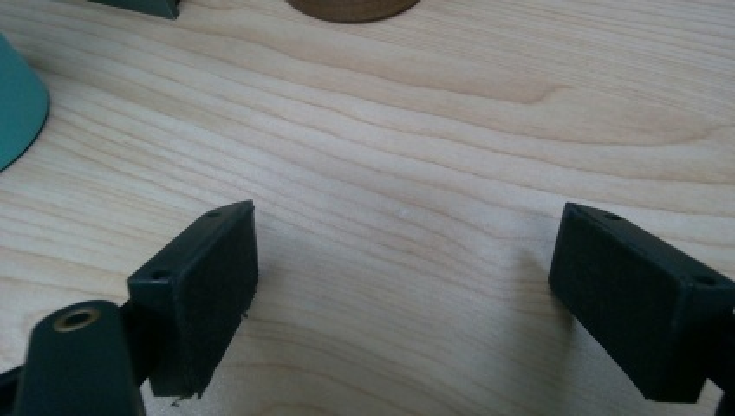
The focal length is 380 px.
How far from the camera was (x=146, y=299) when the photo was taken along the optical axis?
0.059 metres

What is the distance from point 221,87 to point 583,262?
0.128 metres

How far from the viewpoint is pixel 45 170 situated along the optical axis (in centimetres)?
12.2

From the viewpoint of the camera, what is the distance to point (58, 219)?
0.114 m

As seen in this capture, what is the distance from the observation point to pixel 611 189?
11.6cm

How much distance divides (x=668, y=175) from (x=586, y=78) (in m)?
0.045

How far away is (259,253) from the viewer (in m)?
0.109

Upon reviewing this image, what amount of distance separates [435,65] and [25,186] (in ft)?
0.475

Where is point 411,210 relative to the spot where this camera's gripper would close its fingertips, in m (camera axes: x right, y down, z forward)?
(0.005, -0.006, 0.001)

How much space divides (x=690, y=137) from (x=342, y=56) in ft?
0.408

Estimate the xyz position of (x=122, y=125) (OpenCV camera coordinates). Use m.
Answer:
(-0.085, -0.028, 0.130)

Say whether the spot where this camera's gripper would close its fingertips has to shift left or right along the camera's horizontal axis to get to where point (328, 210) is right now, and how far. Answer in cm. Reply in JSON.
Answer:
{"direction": "left", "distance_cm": 2.0}

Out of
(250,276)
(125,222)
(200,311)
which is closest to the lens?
(200,311)

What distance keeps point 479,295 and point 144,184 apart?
0.107m

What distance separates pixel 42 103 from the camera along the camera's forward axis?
12.9cm

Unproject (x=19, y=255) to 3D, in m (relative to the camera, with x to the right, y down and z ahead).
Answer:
(-0.101, 0.014, 0.109)

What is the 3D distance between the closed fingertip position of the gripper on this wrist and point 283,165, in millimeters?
42

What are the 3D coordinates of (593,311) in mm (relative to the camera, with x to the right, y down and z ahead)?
(47, 21, 77)

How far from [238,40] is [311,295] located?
0.353 feet

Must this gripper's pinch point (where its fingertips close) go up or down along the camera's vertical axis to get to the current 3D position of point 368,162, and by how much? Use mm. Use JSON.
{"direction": "up", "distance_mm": 21}

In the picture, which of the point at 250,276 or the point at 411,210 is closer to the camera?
the point at 250,276

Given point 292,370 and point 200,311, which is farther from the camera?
point 292,370

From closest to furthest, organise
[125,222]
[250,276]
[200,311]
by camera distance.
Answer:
[200,311], [250,276], [125,222]

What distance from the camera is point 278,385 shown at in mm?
92

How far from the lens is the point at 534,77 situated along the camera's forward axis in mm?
138

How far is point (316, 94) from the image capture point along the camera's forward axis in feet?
0.443

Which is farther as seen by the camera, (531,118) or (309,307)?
(531,118)
